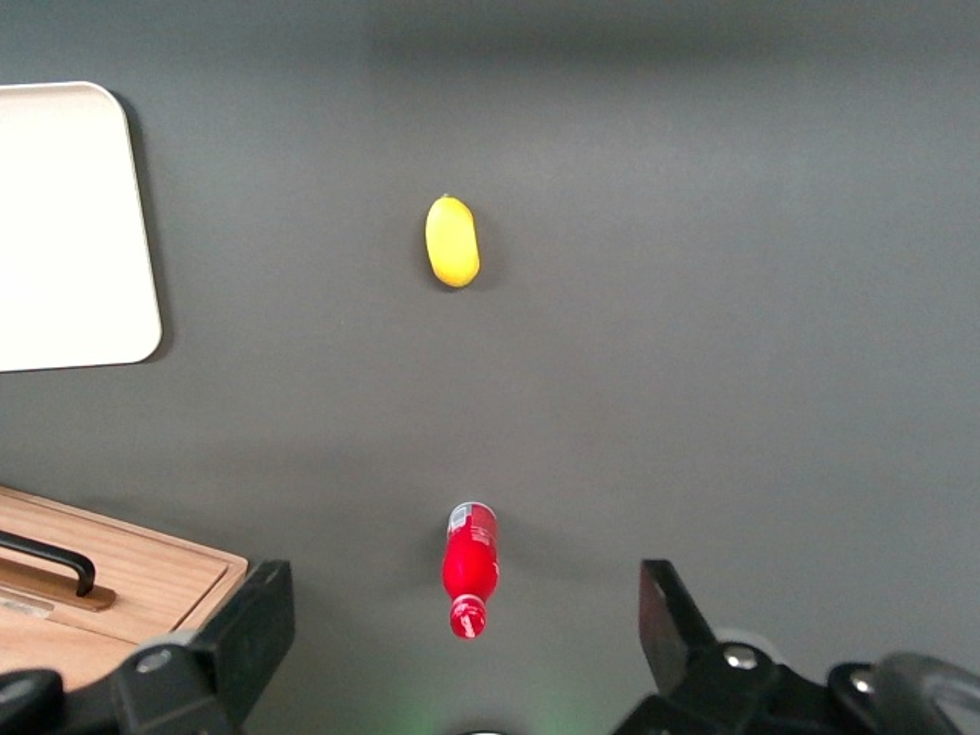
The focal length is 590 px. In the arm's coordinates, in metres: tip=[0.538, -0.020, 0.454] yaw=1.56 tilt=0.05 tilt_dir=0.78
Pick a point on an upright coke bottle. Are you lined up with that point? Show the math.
Upright coke bottle: at (470, 567)
Going straight down, the gripper lands at: (473, 347)
Offset right in the picture ~ -0.007 m
Offset up in the picture ~ -0.186 m
Picture right, in the arm's axes = (cos(yaw), sin(yaw)) = (cos(1.56), sin(1.56)) = (0.011, 1.000)
Picture up, in the arm's axes = (-sin(yaw), cos(yaw)) = (-1.000, 0.011)
Move = offset right * picture right + offset up * picture up = -0.007 * (0.011, 1.000) + (-0.186) * (-1.000, 0.011) = (0.186, -0.009) m
Target = tip + move = (0.538, -0.020) + (0.186, -0.009) = (0.724, -0.029) m
Length of the move = sqrt(0.186**2 + (-0.009)**2) = 0.186 m
Lined up (within 0.02 m)? 0.186 >= 0.02, so no
